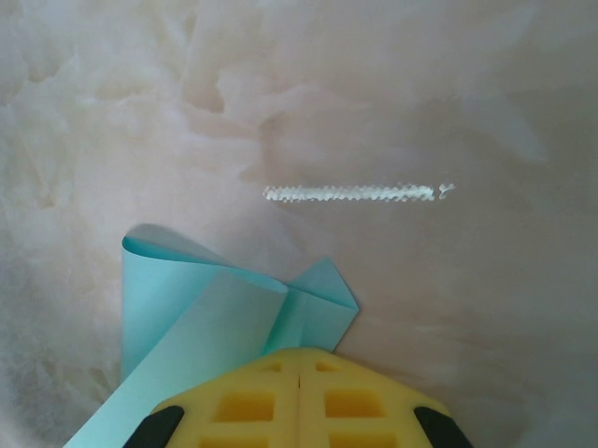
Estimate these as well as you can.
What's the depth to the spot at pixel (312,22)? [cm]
7.7 centimetres
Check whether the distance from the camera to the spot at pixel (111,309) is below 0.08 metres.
no
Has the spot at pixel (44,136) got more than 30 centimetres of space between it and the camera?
no
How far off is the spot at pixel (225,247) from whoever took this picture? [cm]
9.9 centimetres
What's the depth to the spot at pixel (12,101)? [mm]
134 millimetres
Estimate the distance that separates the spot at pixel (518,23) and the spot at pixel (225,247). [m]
0.079 metres
